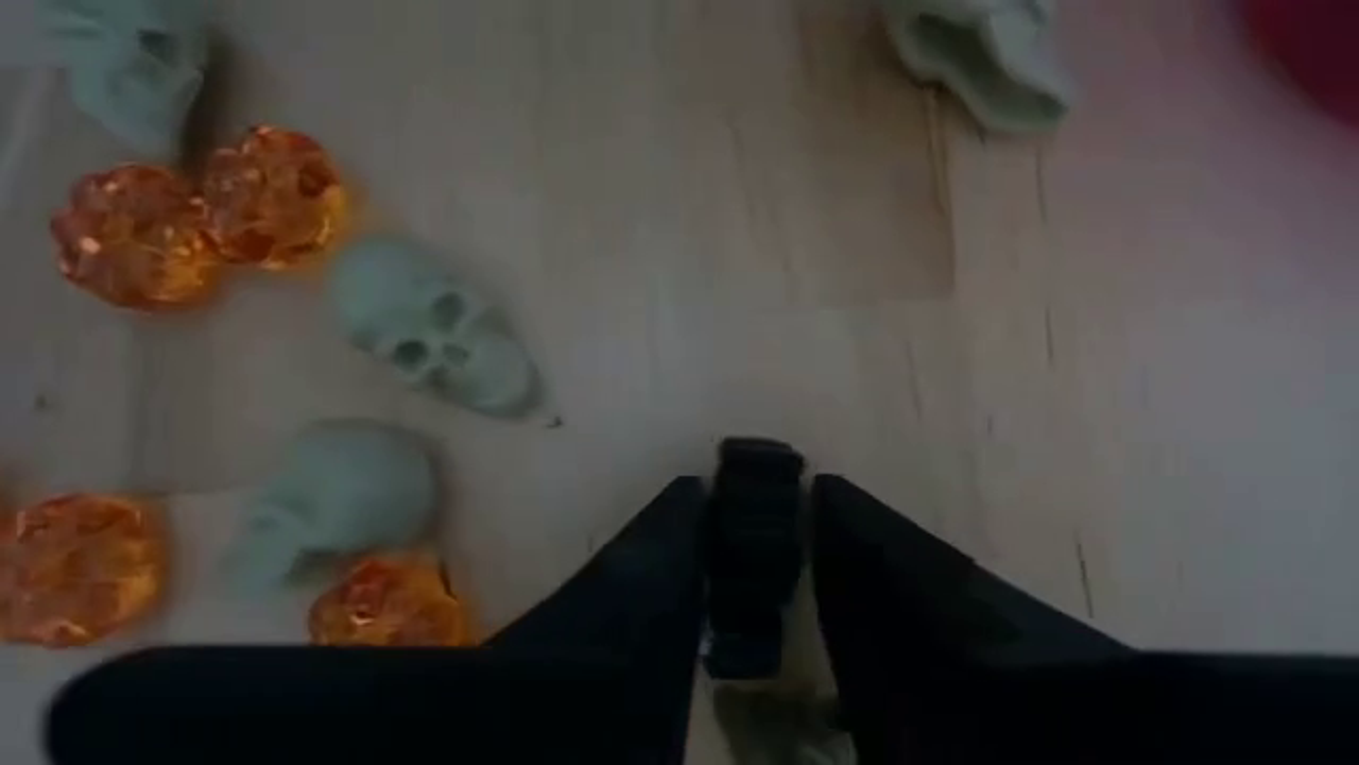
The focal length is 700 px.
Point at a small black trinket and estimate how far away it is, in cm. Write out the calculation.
Location: (752, 540)
Opposite edges: (752, 679), (757, 439)
Span in the image = sqrt((757 - 752)**2 + (679 - 439)**2) = 240 px
Real span ~ 3.6 cm
Depth = focal length * real span / span in the image = 700 * 3.6 / 240 = 10.5 cm
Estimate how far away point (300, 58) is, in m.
0.12
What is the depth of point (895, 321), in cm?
11.5
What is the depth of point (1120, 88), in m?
0.12
